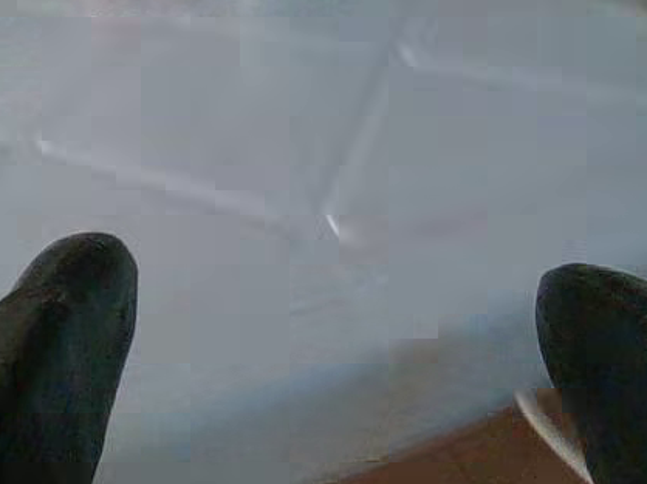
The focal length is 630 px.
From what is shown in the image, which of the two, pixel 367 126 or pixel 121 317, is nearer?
pixel 121 317

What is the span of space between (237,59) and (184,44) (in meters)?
0.030

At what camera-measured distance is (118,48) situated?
26.3 centimetres

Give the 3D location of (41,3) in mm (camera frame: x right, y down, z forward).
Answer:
(-147, -124, 317)

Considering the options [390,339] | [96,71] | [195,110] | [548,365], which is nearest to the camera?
[548,365]

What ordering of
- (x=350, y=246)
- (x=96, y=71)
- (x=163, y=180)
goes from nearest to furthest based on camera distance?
(x=350, y=246), (x=163, y=180), (x=96, y=71)

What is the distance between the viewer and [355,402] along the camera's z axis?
0.135 metres

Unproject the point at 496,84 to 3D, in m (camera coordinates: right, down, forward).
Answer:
(0.061, -0.056, 0.225)

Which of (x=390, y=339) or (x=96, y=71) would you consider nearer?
(x=390, y=339)

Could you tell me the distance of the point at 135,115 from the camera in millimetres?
215

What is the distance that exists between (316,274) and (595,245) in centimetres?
6.9

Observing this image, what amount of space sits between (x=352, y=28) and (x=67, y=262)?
0.211m

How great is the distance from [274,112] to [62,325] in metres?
0.152

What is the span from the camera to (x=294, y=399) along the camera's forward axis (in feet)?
0.421

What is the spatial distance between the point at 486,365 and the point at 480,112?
97 mm

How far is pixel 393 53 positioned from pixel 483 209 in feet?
0.337

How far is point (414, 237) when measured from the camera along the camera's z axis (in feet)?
0.530

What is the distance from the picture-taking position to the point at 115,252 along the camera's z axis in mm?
94

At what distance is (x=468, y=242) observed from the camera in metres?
0.160

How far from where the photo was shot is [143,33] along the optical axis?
27.6 centimetres

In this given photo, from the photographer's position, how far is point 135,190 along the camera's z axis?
0.589ft

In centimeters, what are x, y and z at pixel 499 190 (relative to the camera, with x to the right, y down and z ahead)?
(4.8, -1.4, 17.6)

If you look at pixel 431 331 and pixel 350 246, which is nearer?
pixel 431 331
